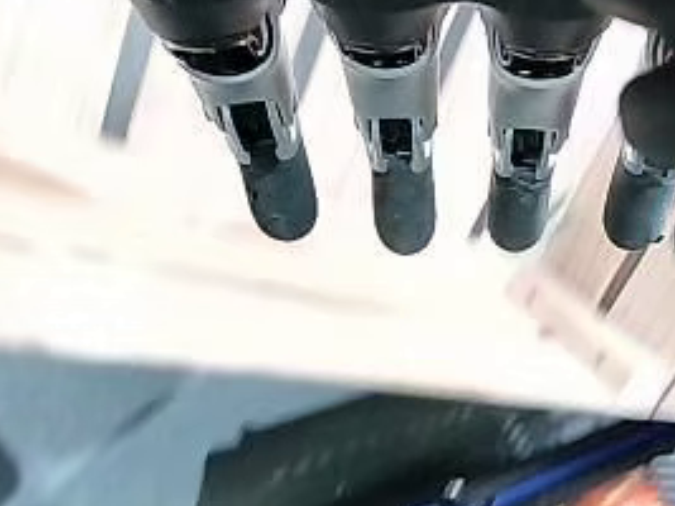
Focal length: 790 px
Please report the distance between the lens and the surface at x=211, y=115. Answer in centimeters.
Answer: Roughly 16.1 centimeters.
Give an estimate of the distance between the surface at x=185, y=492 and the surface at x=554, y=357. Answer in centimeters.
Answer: Roughly 43.6 centimeters.
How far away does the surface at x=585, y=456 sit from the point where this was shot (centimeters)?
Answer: Roughly 52.9 centimeters.
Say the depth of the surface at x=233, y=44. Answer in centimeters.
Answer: Roughly 13.6 centimeters.
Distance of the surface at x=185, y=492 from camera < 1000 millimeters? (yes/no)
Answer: Yes.
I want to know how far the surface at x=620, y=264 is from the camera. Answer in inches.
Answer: Roughly 18.9 inches.
